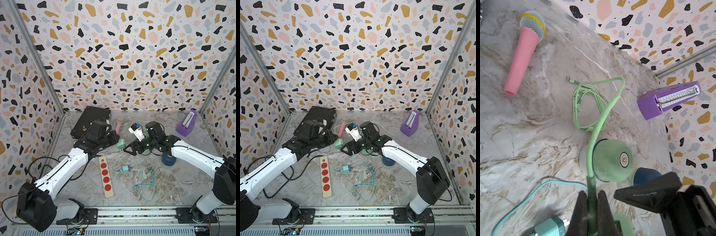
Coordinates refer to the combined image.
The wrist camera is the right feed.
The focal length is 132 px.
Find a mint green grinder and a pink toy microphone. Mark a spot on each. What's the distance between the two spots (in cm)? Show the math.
Mint green grinder: at (612, 160), depth ~ 25.2 cm
Pink toy microphone: at (525, 52), depth ~ 26.2 cm
Difference in the image plane ~ 26.2 cm
Depth difference = 26.2 - 25.2 = 1.0 cm
Straight-line distance = sqrt(difference in the image plane**2 + depth difference**2) = sqrt(26.2**2 + 1.0**2) = 26.2 cm
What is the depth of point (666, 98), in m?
0.503
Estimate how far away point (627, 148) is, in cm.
28.4
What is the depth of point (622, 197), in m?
0.168
